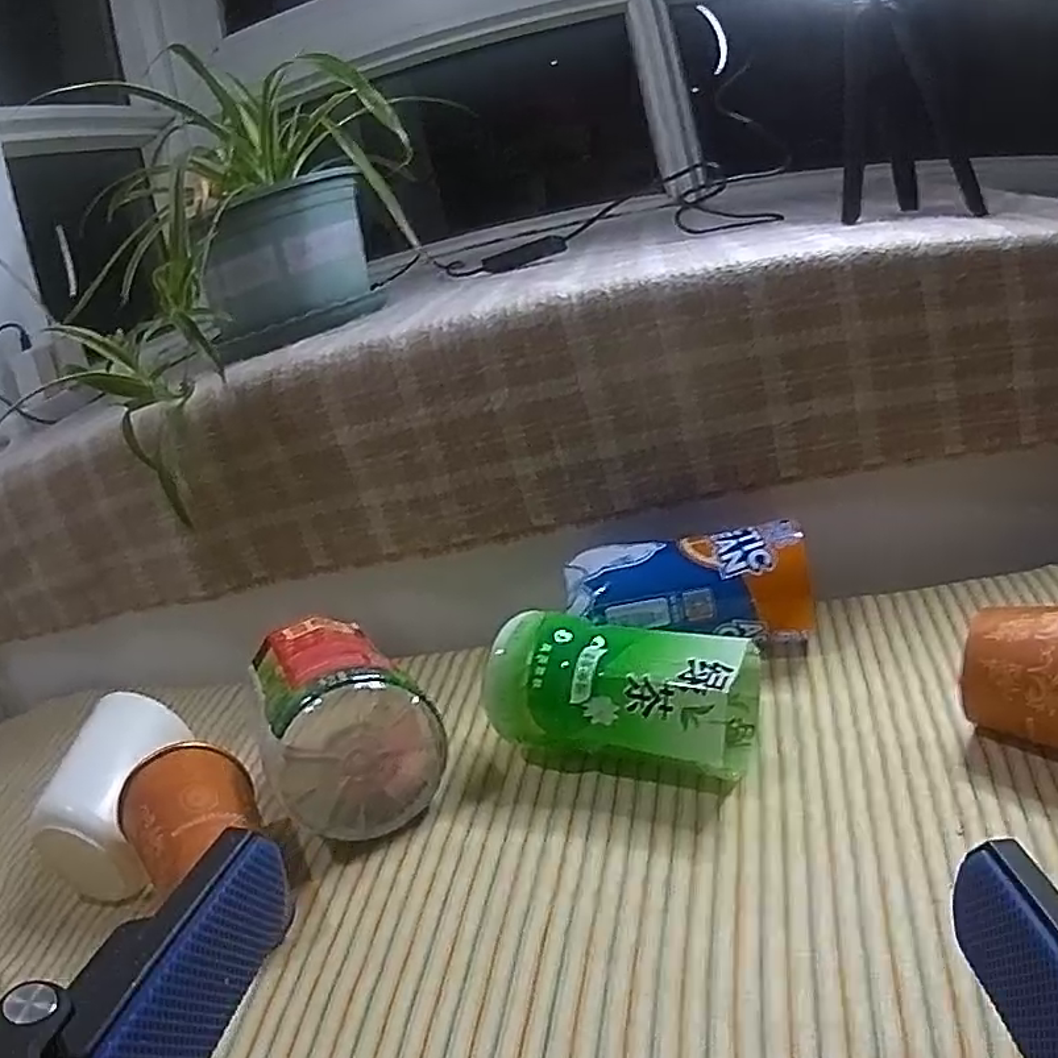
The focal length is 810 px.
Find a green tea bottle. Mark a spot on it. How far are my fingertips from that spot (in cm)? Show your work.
Where the fingertips would meet: at (619, 819), depth ~ 12.9 cm
Green tea bottle: at (565, 684), depth ~ 35.8 cm
Forward = object depth - fingertip depth = 35.8 - 12.9 = 22.9 cm
Right of the fingertips ~ -2.2 cm
Down from the fingertips ~ 0.3 cm
Straight-line distance = sqrt(forward**2 + right**2 + down**2) = sqrt(22.9**2 + (-2.2)**2 + 0.3**2) = 23.0 cm
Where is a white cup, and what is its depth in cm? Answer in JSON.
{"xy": [75, 838], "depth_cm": 32.5}
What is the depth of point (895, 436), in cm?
44.4
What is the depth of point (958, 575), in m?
0.483
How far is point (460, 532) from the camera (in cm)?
48.3
